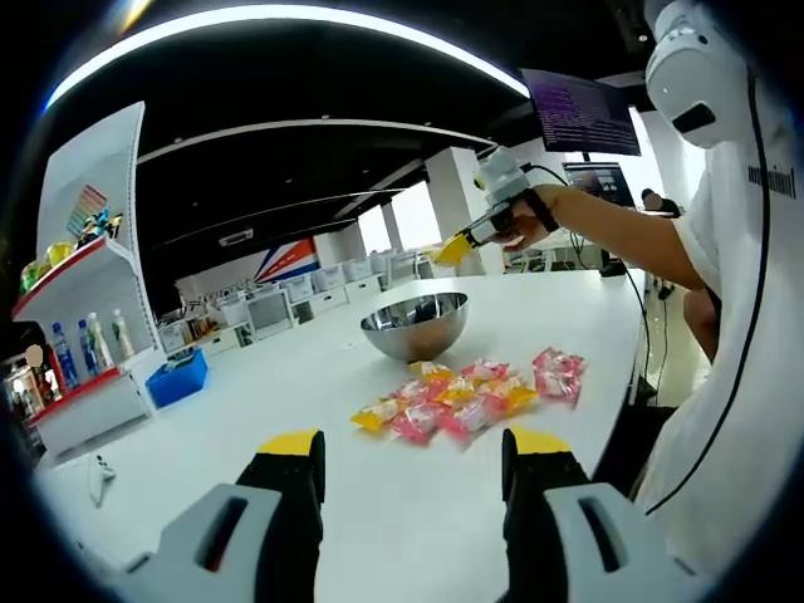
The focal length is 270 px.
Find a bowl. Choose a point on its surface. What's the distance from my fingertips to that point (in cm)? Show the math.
Where the fingertips would meet: pixel (406, 408), depth ≈ 12.4 cm
Bowl: pixel (415, 329), depth ≈ 38.8 cm
Ahead = object depth - fingertip depth = 38.8 - 12.4 = 26.4 cm
Right of the fingertips ≈ 0.7 cm
Down from the fingertips ≈ -1.6 cm
Straight-line distance = √(ahead² + right² + down²) = √(26.4² + 0.7² + (-1.6)²) = 26.5 cm
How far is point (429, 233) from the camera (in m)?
5.149
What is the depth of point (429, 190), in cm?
462.8
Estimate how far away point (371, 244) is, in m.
5.865
